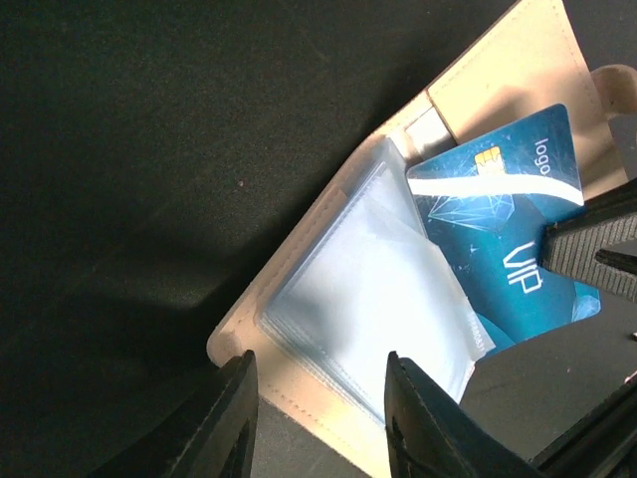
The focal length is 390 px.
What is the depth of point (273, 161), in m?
0.11
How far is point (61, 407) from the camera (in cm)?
8.3
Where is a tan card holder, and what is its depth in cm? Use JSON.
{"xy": [525, 67], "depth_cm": 13.0}
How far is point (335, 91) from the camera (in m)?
0.12
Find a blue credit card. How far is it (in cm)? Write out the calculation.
Pixel: (488, 194)
Edge pixels: (447, 258), (579, 207)
Size in the image = √((579 − 447)² + (258 − 207)²) = 142 px
Real size ≈ 4.8 cm
Depth = focal length × real size / size in the image = 390 × 4.8 / 142 = 13.2 cm
